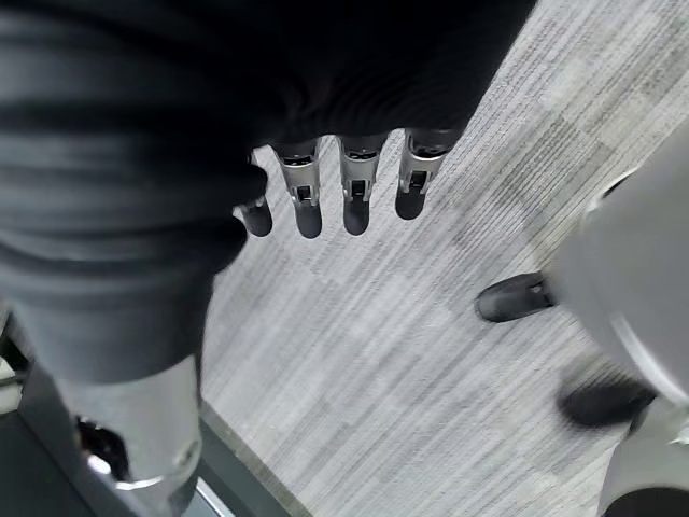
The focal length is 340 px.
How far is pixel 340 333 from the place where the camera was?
658 millimetres

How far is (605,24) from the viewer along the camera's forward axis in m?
0.452

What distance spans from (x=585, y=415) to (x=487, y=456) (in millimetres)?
170

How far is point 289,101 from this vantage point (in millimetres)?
63

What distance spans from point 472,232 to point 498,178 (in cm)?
8.9

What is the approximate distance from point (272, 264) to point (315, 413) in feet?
1.056

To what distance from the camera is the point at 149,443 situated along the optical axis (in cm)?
7.4

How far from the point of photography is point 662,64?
0.439 meters

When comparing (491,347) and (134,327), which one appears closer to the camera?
(134,327)

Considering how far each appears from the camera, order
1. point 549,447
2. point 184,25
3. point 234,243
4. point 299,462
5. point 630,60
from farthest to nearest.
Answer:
point 299,462 > point 549,447 > point 630,60 > point 234,243 > point 184,25

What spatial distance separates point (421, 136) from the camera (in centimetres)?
11.2

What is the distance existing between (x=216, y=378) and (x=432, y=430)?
1.595ft

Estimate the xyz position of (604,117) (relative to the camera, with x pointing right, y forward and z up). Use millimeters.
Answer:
(384, 471, 218)

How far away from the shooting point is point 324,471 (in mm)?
727

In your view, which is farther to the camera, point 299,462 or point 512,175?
point 299,462

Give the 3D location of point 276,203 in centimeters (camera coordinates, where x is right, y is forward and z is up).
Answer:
(-10.1, 66.1, 14.0)

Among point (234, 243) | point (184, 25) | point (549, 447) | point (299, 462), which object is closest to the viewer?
point (184, 25)

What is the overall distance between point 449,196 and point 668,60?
1.042ft

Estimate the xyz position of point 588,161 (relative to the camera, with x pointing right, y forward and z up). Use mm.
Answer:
(370, 485, 162)

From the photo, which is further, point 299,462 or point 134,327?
point 299,462

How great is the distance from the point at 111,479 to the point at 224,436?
0.828 metres

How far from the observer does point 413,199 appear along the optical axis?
171 mm

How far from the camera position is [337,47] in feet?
0.199
